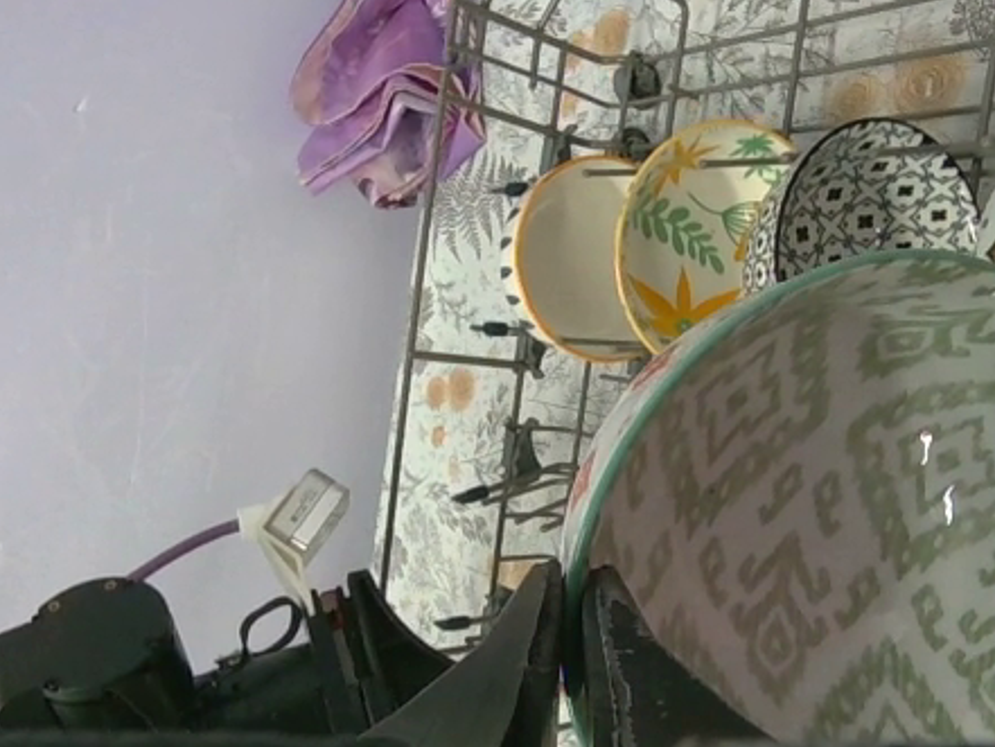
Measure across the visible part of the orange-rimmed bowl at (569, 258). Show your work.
Actual size ≈ 10.2 cm
Opposite edges: (573, 161), (580, 357)
Size in pixels = sqrt((580 - 573)^2 + (357 - 161)^2) = 196 px
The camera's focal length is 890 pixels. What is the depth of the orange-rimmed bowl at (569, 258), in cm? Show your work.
Depth = focal length * actual size / size in pixels = 890 * 10.2 / 196 = 46.3 cm
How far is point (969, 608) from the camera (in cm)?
19.5
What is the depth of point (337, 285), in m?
0.84
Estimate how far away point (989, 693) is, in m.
0.19
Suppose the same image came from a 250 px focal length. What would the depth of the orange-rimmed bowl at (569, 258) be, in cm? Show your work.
Depth = focal length * actual size / size in pixels = 250 * 10.2 / 196 = 13.0 cm
